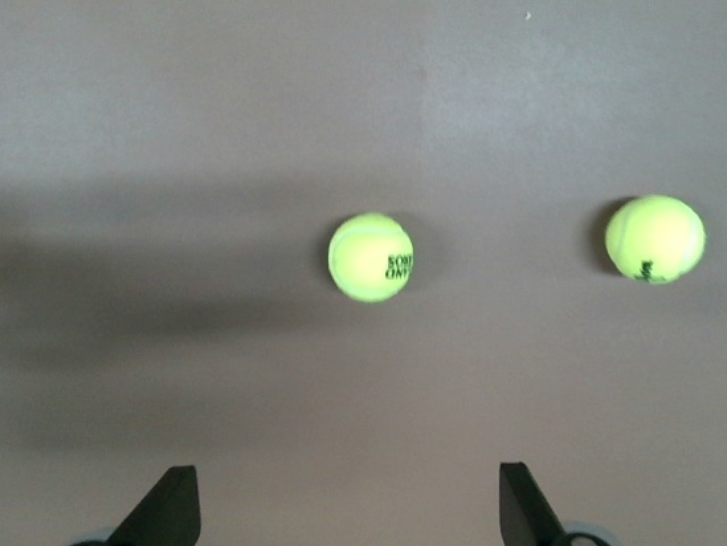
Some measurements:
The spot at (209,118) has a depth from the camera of 16.3 in.
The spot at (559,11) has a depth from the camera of 15.0 in.
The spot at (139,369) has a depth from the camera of 18.5 in.
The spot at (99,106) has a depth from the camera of 16.3 in.
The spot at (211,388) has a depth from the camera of 18.5 in.
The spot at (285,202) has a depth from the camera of 16.8 in.
